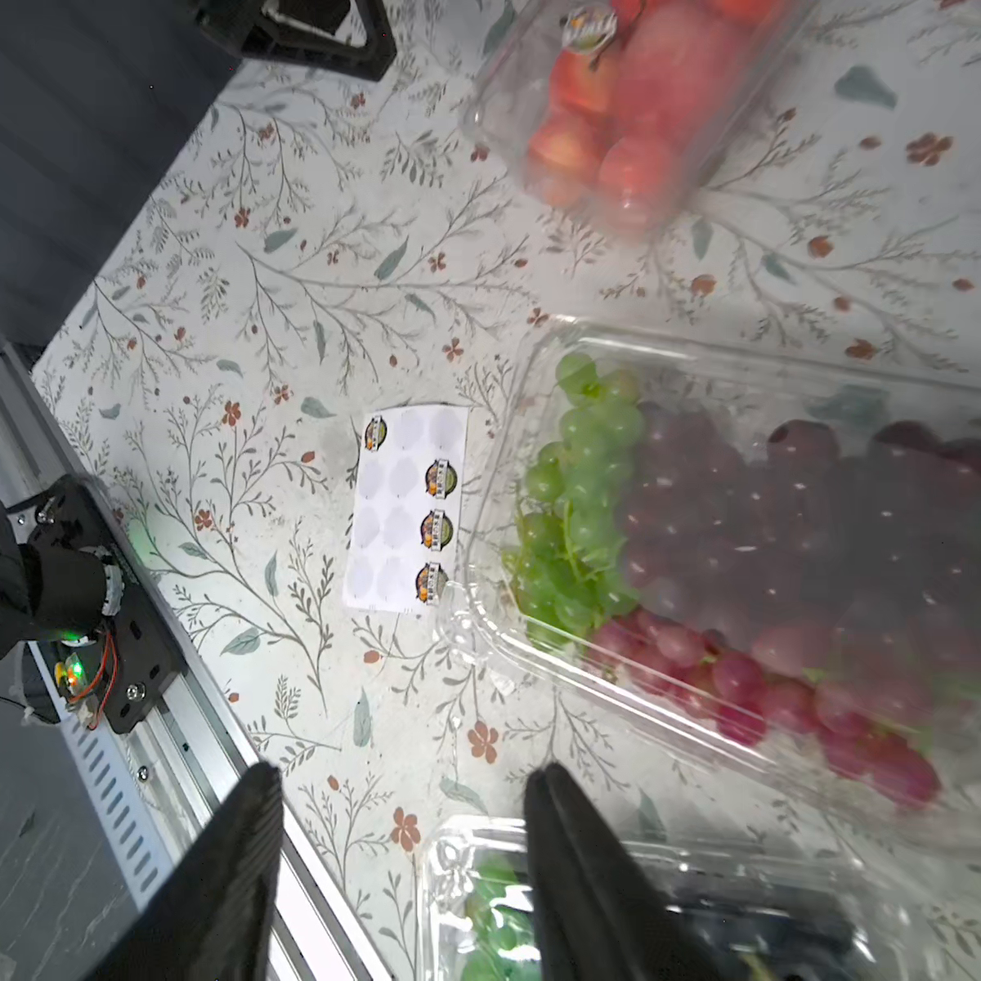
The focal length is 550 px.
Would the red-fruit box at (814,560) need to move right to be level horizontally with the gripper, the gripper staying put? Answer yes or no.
No.
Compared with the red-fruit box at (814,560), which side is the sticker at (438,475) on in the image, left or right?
left
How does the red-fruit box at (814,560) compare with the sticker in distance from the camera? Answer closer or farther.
closer
